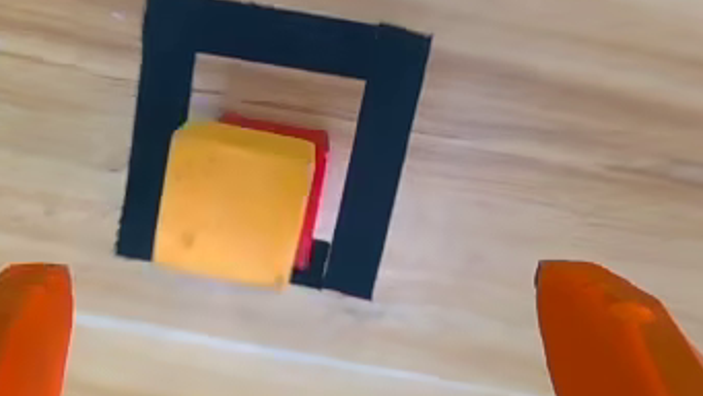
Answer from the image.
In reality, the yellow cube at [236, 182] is 1.5 in wide.
